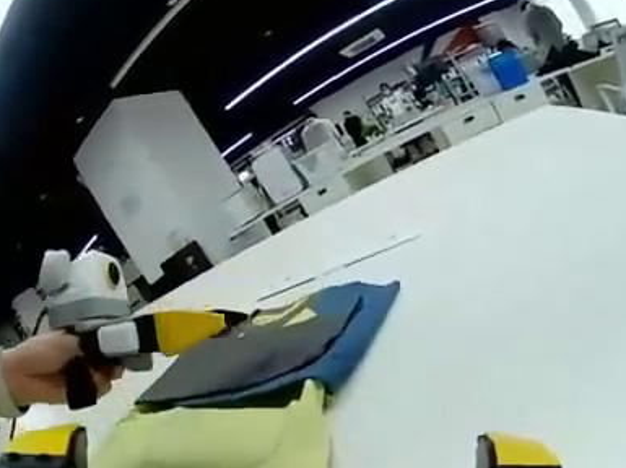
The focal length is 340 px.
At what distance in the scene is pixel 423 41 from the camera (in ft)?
17.231

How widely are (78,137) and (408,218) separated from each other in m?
3.773

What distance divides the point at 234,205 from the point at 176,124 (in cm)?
130.7

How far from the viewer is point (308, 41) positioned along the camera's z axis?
4259mm

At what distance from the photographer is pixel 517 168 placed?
462mm

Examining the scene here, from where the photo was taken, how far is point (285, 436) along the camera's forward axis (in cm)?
19.8

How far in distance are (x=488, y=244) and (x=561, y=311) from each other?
0.144 meters

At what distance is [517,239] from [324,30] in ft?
15.907

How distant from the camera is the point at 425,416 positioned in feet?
0.548

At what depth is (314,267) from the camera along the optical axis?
0.573 m

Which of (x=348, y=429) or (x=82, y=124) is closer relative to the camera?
(x=348, y=429)

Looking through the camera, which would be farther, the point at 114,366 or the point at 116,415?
the point at 116,415

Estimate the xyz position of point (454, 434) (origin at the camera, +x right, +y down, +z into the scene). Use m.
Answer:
(0.076, 0.099, 0.144)

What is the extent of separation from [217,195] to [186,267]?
2.787 ft

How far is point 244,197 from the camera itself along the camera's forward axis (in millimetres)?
2730

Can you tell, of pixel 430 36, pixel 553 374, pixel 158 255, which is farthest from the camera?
pixel 430 36

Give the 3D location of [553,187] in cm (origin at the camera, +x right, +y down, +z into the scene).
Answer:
(28.3, -6.3, 32.9)

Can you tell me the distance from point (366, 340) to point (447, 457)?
145mm

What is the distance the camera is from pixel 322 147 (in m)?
2.484

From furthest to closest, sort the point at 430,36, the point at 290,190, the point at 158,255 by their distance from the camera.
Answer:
the point at 430,36 → the point at 158,255 → the point at 290,190

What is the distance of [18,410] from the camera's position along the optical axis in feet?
0.617

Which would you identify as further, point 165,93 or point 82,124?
point 165,93

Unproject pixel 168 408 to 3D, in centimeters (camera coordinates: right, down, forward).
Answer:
(-16.3, 19.7, 32.8)
